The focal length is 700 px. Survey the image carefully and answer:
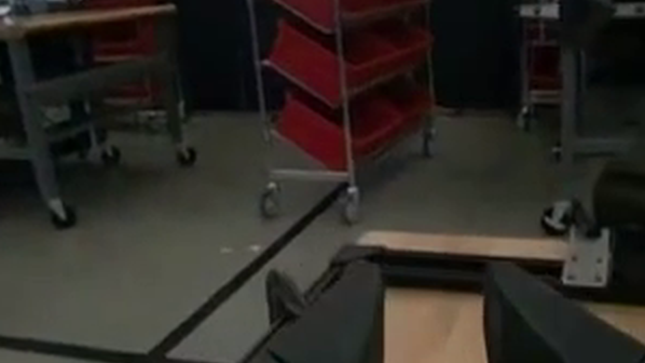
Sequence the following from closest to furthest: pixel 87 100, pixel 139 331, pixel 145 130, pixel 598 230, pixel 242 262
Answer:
1. pixel 598 230
2. pixel 139 331
3. pixel 242 262
4. pixel 87 100
5. pixel 145 130

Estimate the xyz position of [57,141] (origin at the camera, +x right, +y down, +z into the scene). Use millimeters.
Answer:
(-1413, -215, 3859)

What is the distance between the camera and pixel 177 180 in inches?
165.95

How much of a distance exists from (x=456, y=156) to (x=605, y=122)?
0.835 meters

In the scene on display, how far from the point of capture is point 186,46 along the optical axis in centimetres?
545.3

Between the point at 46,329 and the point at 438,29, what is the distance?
3.192 m

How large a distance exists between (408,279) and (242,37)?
15.061 feet

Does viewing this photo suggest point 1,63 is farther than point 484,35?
No

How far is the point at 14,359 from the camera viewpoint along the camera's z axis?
2.366 meters

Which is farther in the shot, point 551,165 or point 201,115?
point 201,115

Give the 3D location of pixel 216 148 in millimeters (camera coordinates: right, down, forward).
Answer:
(-708, -228, 4829)

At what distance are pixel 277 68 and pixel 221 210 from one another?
772mm

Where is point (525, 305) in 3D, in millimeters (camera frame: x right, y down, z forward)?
(26, 16, 88)

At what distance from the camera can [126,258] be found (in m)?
3.099

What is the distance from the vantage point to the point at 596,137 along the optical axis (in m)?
3.570

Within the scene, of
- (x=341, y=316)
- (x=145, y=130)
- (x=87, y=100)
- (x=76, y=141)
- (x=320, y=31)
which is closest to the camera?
(x=341, y=316)

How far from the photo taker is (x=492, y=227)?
291.5 cm

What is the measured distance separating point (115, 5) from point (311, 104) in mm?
2078

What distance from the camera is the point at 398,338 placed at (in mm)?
762

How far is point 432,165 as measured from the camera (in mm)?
3868

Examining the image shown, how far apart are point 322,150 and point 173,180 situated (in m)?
1.242

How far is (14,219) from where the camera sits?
149.55 inches

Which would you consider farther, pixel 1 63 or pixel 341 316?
pixel 1 63
